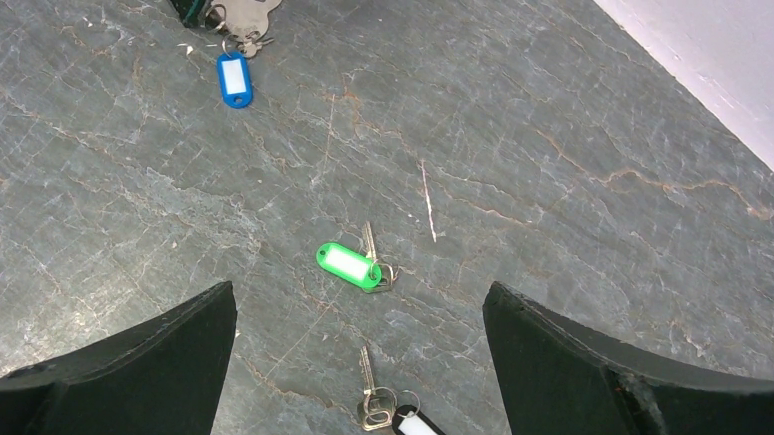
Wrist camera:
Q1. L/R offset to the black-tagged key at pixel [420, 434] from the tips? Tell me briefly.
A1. About 3.9 cm to the right.

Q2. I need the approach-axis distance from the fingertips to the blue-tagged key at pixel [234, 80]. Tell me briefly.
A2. I'd say 21.8 cm.

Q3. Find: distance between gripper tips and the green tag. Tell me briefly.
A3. 15.4 cm away.

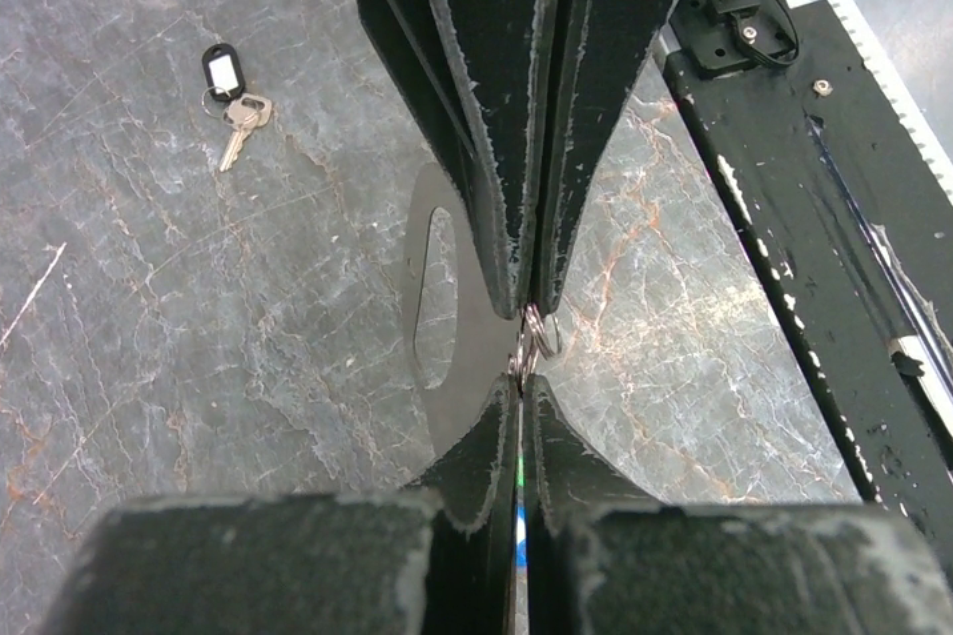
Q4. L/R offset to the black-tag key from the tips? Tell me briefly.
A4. About 19.2 cm to the left.

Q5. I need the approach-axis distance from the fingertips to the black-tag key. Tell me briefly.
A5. I'd say 27.7 cm.

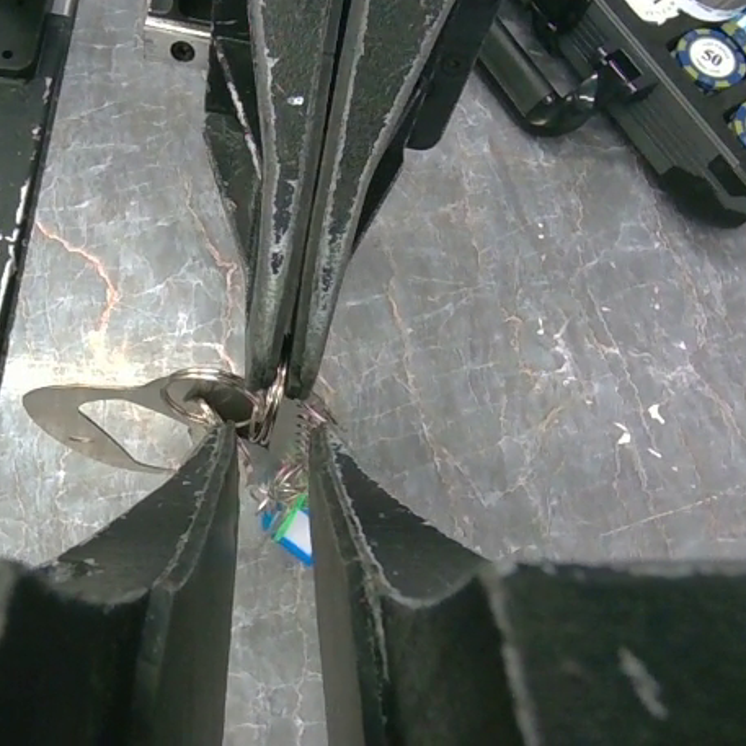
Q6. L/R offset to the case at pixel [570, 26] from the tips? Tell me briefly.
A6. About 17.5 cm to the right.

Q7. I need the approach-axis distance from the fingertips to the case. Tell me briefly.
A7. I'd say 33.7 cm.

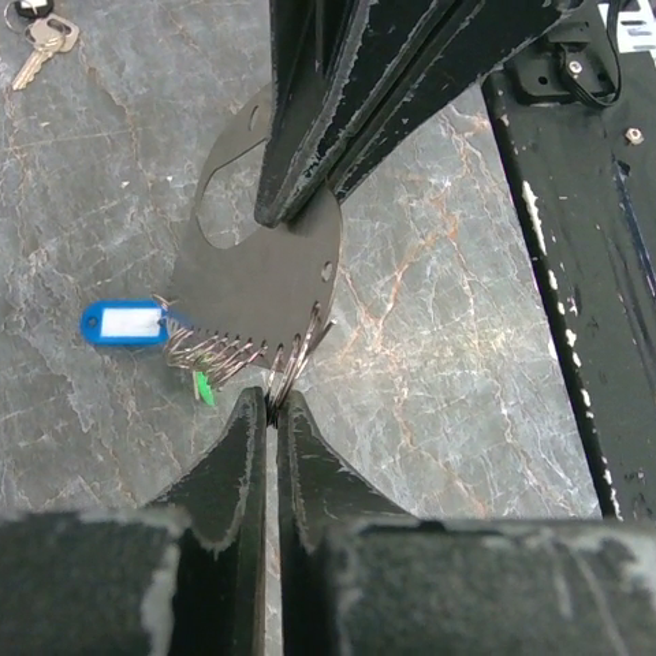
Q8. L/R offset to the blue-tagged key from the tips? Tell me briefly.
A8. About 7.2 cm to the left.

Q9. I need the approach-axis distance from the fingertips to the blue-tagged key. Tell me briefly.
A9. I'd say 10.3 cm.

